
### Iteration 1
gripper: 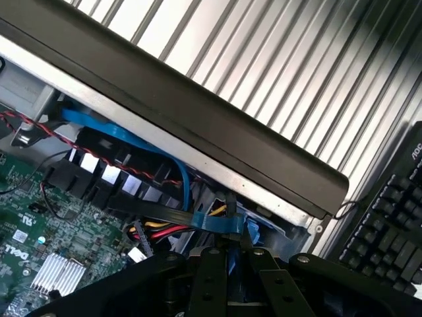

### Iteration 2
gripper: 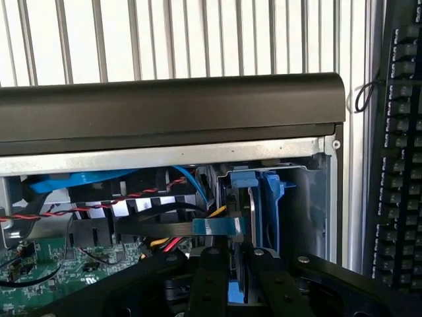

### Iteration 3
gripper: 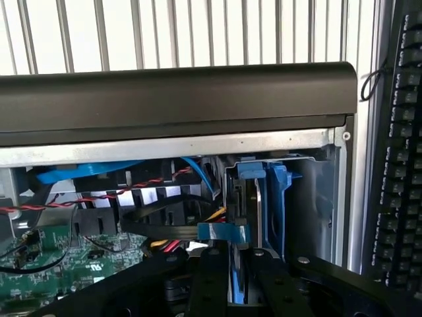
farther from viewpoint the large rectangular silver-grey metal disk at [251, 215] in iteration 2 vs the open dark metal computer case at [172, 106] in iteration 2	The large rectangular silver-grey metal disk
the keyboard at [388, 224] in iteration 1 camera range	13.4 inches
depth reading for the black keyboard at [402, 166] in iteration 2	11.9 inches
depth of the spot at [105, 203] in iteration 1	9.2 inches
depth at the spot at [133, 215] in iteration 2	8.7 inches
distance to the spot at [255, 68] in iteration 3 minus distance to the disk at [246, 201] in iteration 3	-1.1 inches
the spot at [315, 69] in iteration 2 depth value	12.6 inches
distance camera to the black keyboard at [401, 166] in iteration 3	12.0 inches
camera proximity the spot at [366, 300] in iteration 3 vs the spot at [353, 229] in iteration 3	The spot at [366, 300] in iteration 3
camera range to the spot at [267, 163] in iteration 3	7.6 inches
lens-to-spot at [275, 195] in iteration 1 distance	6.8 inches
